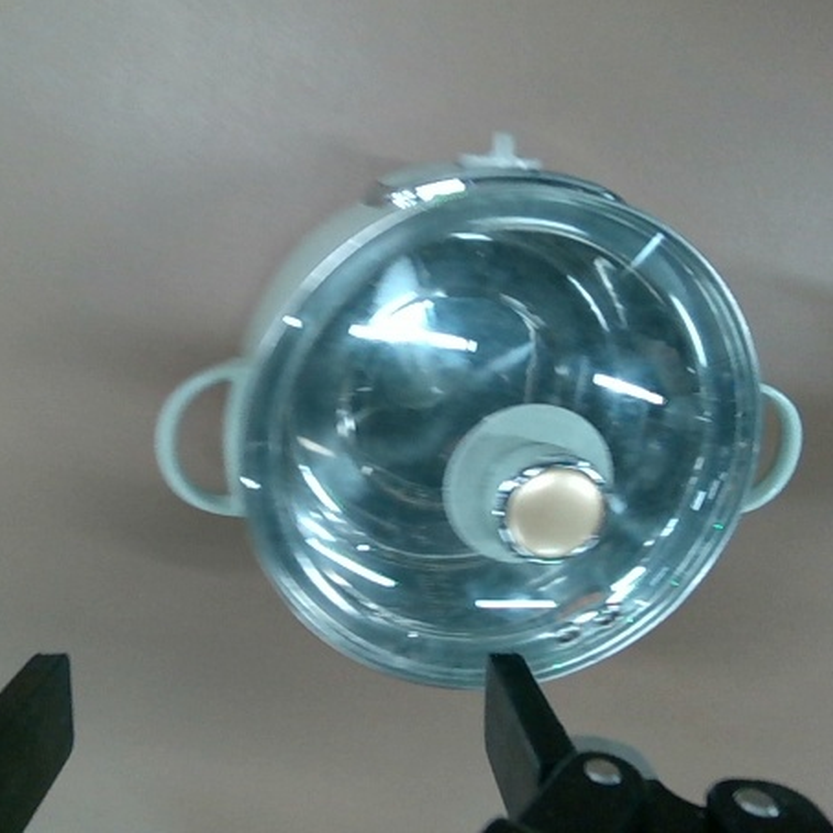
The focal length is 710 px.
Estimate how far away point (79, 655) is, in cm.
48.0
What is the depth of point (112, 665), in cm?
48.4
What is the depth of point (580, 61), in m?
0.403
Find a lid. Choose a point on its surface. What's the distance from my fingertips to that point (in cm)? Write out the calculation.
Where the fingertips would meet: pixel (280, 669), depth ≈ 16.4 cm
Lid: pixel (459, 529), depth ≈ 28.2 cm
Forward = object depth − fingertip depth = 28.2 − 16.4 = 11.8 cm
Right of the fingertips ≈ 6.4 cm
Down from the fingertips ≈ -1.1 cm
Distance = √(forward² + right² + down²) = √(11.8² + 6.4² + (-1.1)²) = 13.5 cm
